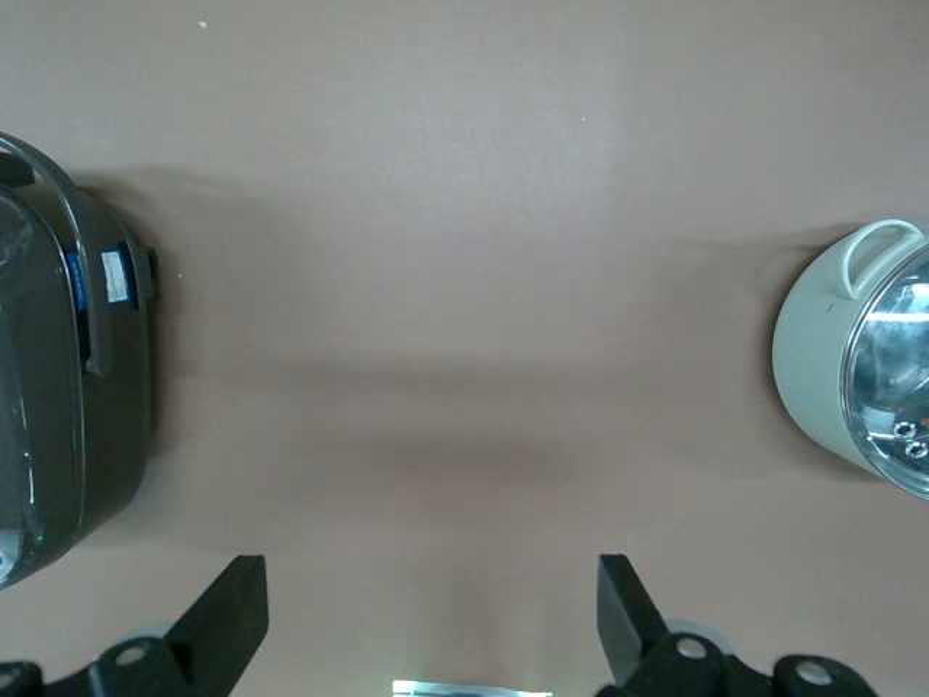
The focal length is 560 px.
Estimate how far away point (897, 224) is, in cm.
44.9
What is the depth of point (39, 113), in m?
0.546
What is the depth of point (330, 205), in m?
0.561
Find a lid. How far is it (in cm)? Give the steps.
Position in the image: (39, 362)
Endpoints: (41, 219), (41, 564)
Apparent size = 564 - 219 = 345 px
Real size: about 27.7 cm
Distance = focal length * real size / apparent size = 560 * 27.7 / 345 = 45.0 cm
